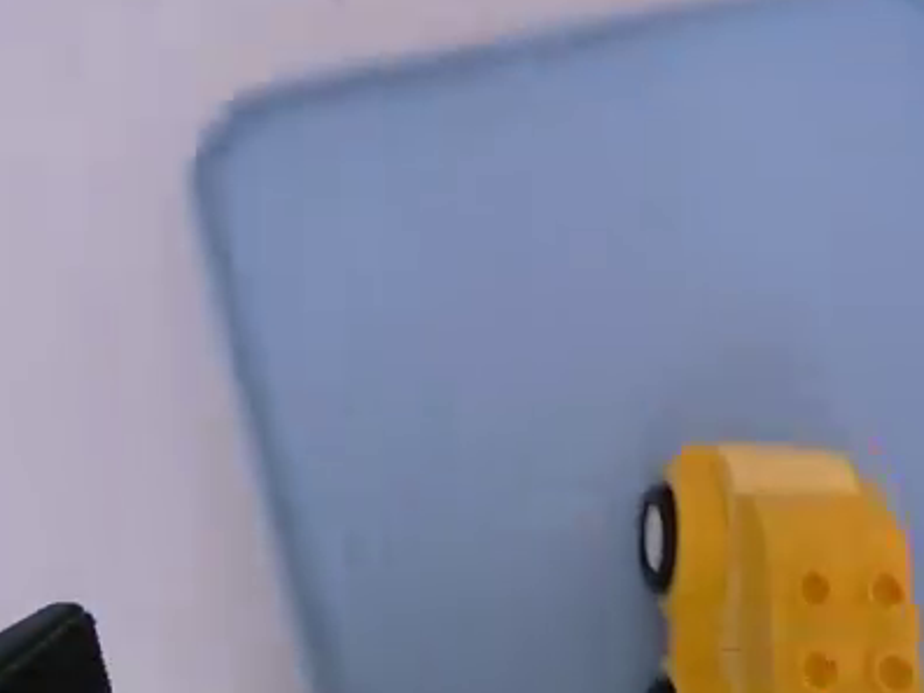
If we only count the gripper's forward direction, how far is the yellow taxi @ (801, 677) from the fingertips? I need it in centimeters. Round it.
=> 6
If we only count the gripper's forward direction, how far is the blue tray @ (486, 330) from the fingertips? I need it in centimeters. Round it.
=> 16
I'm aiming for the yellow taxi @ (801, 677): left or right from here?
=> right
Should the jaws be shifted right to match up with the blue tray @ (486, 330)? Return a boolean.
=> False
